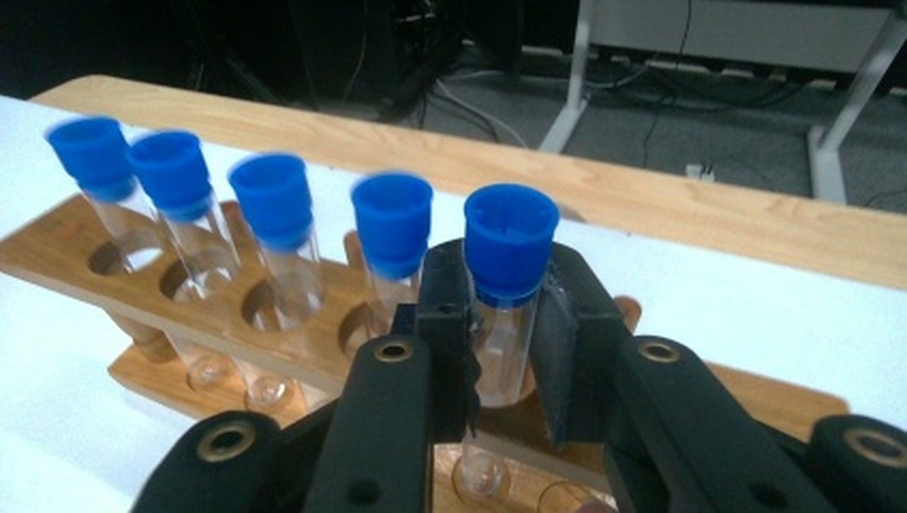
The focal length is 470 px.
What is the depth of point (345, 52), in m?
1.414
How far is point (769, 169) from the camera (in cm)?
136.1
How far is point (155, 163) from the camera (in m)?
0.106
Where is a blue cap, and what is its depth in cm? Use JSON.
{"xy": [392, 197], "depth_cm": 8.6}
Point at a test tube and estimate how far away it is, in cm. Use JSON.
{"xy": [86, 140], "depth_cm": 11.8}
